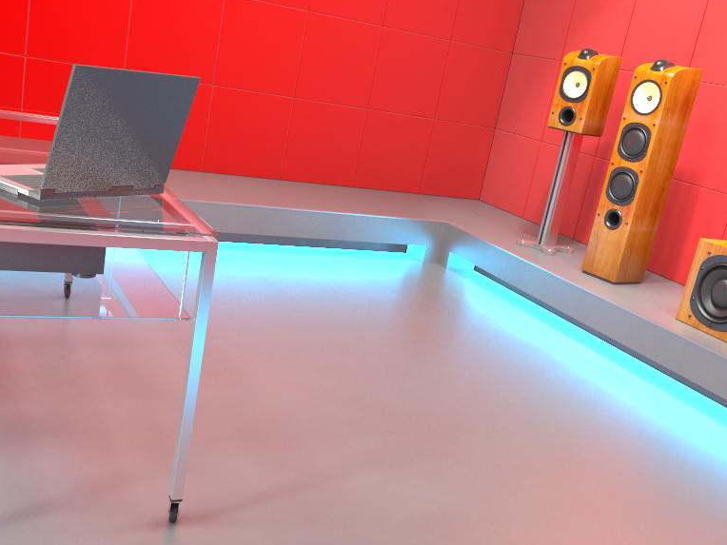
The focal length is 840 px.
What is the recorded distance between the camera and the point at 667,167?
4000 millimetres

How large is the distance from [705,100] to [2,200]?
365cm

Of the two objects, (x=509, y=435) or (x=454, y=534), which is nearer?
(x=454, y=534)

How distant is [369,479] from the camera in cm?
227

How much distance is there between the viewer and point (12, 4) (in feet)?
13.9

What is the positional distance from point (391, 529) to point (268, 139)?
339cm

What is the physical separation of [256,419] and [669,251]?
2.78 meters

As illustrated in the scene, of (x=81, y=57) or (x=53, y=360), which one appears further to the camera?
(x=81, y=57)

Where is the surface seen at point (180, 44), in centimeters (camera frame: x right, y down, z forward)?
(-101, -125, 466)

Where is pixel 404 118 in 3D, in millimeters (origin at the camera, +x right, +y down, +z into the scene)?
(265, -986, 5432)

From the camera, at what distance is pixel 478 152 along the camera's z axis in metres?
5.77

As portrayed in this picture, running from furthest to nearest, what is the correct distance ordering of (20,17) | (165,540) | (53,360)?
(20,17), (53,360), (165,540)

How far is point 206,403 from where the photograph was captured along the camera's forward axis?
100.0 inches

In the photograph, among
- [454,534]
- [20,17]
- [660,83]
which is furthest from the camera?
[20,17]

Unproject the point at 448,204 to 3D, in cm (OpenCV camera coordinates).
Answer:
(55, -44, 549)

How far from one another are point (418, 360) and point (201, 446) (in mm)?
1189

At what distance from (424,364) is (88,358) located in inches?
48.7

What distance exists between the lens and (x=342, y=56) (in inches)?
201

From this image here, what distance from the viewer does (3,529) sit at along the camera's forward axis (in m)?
1.77

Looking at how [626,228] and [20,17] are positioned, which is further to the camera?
[20,17]

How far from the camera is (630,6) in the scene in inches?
187

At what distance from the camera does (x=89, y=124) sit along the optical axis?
168 centimetres

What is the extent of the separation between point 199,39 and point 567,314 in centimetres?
250
